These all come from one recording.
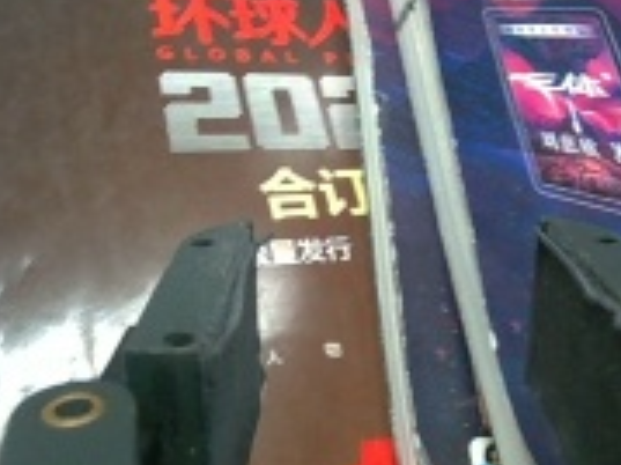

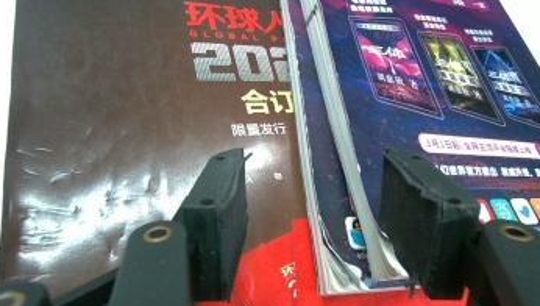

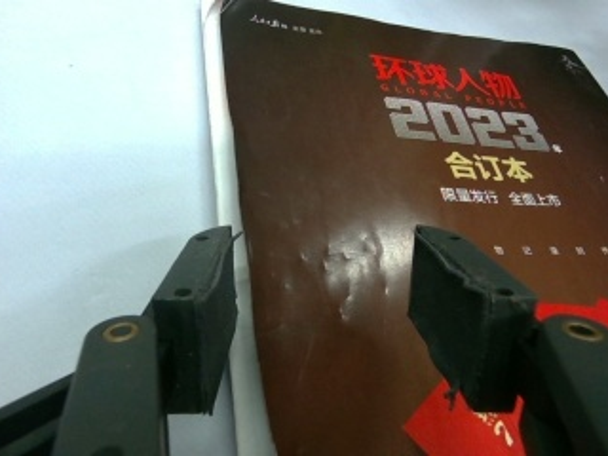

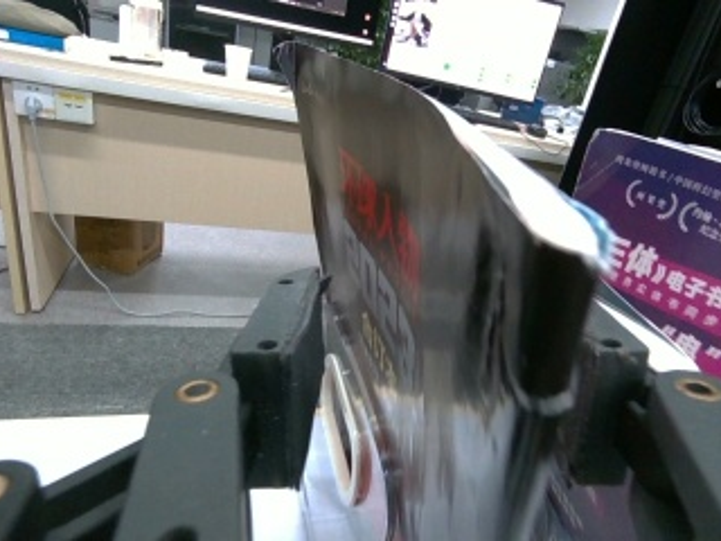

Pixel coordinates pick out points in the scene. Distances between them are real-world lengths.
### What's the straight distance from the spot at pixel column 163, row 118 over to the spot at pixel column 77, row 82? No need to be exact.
approximately 8 in

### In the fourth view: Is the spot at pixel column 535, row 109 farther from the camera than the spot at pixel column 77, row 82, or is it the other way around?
the spot at pixel column 535, row 109

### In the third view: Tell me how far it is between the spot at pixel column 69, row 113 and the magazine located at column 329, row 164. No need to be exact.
approximately 3 in

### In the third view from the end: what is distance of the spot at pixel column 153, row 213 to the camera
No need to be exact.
approximately 5 in

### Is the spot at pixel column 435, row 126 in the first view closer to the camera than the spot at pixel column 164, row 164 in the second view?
no

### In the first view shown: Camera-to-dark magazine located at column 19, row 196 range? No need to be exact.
approximately 6 in

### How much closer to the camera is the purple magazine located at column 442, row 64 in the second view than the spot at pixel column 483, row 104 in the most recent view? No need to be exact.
68 in

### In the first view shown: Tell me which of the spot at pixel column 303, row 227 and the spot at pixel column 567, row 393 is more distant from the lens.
the spot at pixel column 303, row 227

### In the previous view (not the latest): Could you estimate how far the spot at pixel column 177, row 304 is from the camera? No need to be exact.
approximately 3 in

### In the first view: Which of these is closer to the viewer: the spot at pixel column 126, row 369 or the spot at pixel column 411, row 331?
the spot at pixel column 126, row 369

